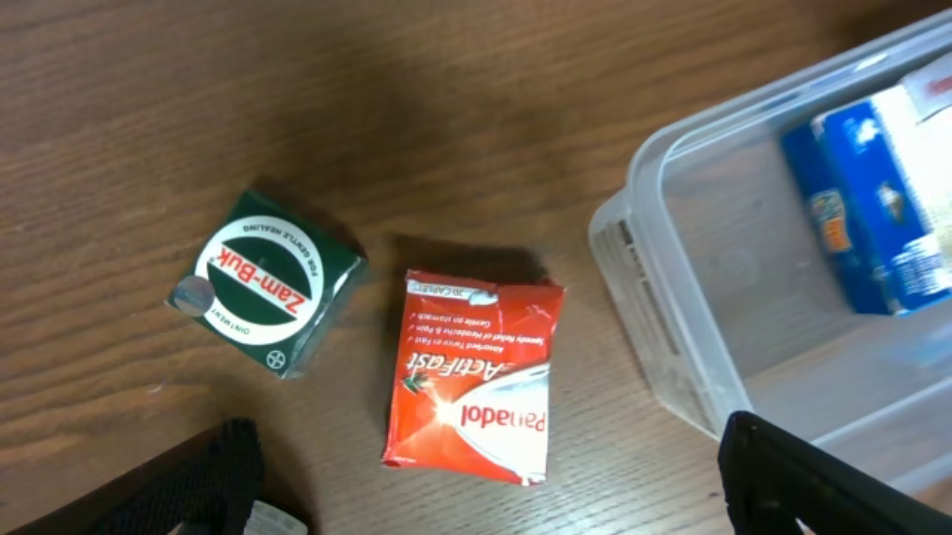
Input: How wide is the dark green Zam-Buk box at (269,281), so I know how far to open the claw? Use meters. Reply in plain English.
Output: The span of the dark green Zam-Buk box at (269,281) from edge to edge is 0.063 meters.
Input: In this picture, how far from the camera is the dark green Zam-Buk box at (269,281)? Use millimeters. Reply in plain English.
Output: In camera coordinates, the dark green Zam-Buk box at (269,281) has a depth of 208 millimeters.
